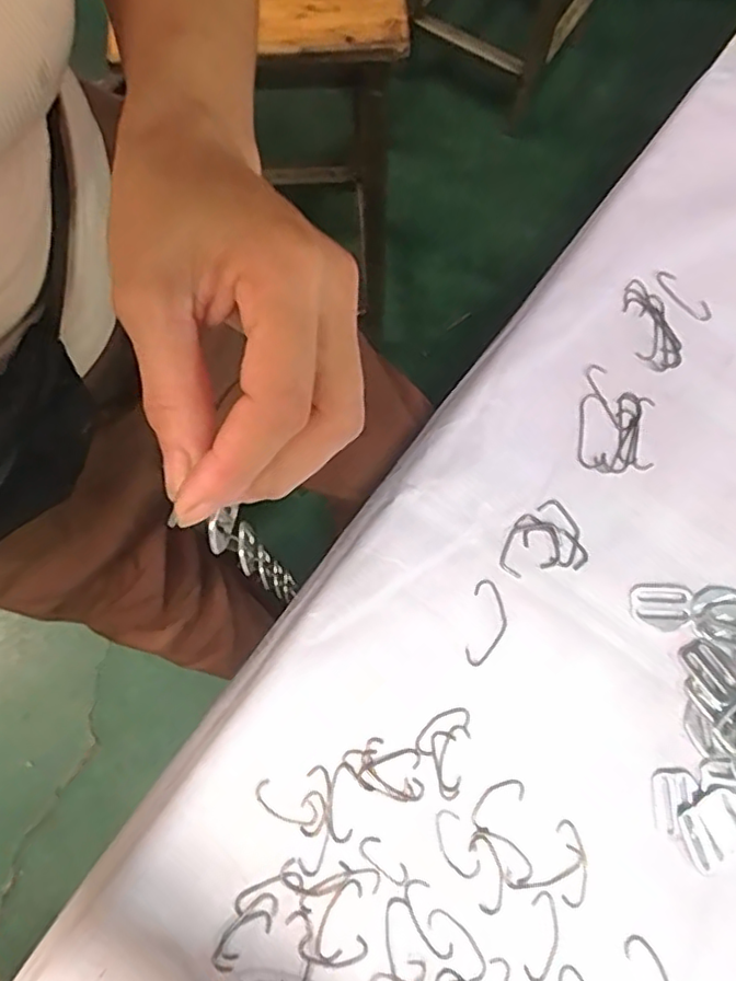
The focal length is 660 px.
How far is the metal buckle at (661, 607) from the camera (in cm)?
35.5
